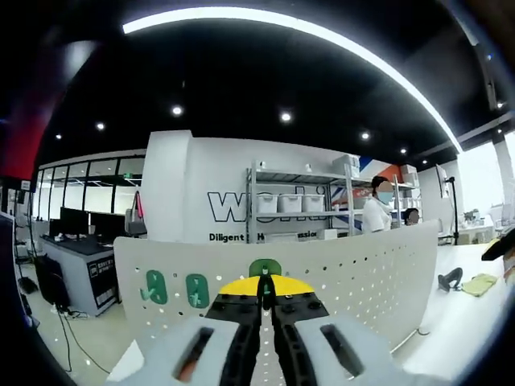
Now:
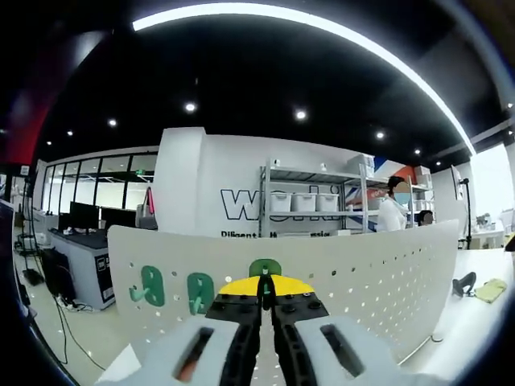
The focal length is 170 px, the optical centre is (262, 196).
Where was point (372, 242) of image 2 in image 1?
[341, 245]
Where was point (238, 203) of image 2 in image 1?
[225, 205]
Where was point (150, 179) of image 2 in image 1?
[138, 183]
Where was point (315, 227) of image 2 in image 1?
[302, 227]
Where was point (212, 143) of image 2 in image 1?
[199, 146]
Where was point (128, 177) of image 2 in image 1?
[116, 181]
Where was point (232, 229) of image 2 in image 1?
[219, 231]
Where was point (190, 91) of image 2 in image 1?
[177, 94]
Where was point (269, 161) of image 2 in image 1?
[254, 163]
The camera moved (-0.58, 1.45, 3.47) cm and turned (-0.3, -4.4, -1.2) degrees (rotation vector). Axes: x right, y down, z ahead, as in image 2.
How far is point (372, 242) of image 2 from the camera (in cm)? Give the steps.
Match in image 1: (341, 245)
Lens distortion: too large to triangulate
Depth by eye ≈ 15.9 cm
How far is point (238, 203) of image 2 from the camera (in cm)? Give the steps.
Match in image 1: (225, 205)
Lens distortion: small
Corrected for the turn = (225, 205) rotated by (0.3, 4.4, 1.2) degrees = (238, 203)
Disparity in x = 238 - 238 = 0 px, too small to triangulate
Depth by eye ≈ 257.6 cm
